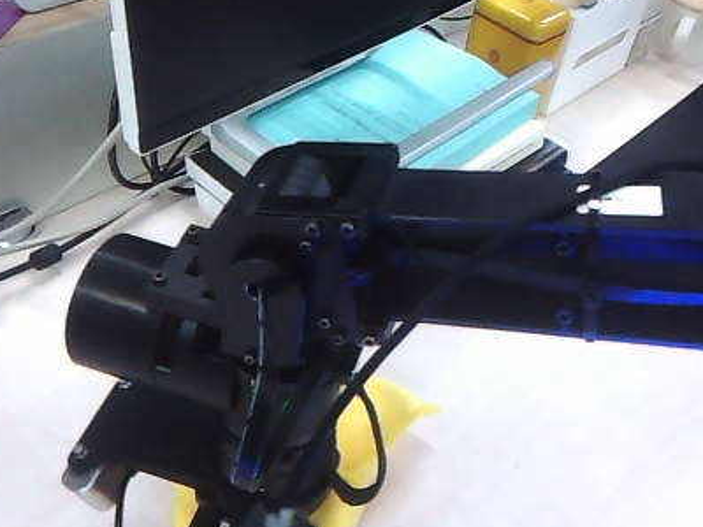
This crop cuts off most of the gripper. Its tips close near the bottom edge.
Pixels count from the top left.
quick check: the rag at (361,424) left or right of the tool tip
right
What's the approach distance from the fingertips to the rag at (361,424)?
about 31.6cm
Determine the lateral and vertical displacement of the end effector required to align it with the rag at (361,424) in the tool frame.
right 1.1cm / down 29.4cm
